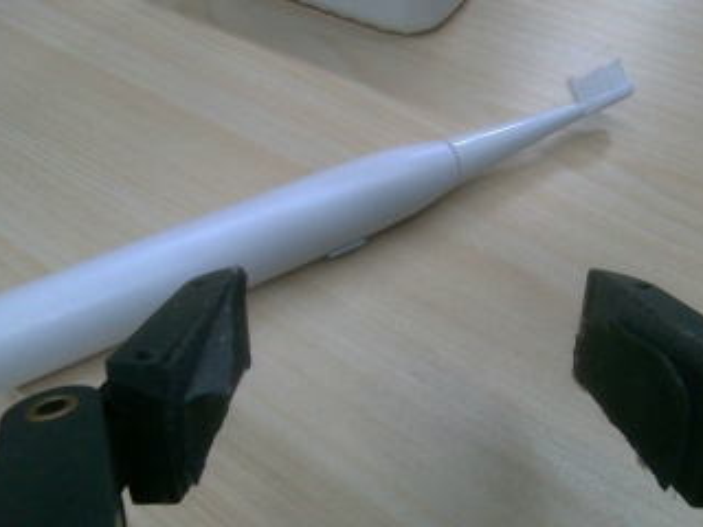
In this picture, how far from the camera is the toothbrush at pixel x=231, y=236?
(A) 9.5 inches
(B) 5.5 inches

B

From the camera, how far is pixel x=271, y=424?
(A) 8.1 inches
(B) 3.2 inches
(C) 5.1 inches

C

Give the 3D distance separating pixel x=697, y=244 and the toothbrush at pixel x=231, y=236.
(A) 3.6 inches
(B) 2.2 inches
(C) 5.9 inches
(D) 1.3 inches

C

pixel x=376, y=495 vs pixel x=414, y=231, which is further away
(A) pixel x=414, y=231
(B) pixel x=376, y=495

A

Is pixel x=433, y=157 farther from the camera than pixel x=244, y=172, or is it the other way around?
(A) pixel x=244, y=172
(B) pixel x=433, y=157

A

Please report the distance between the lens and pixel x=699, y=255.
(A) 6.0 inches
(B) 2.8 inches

A

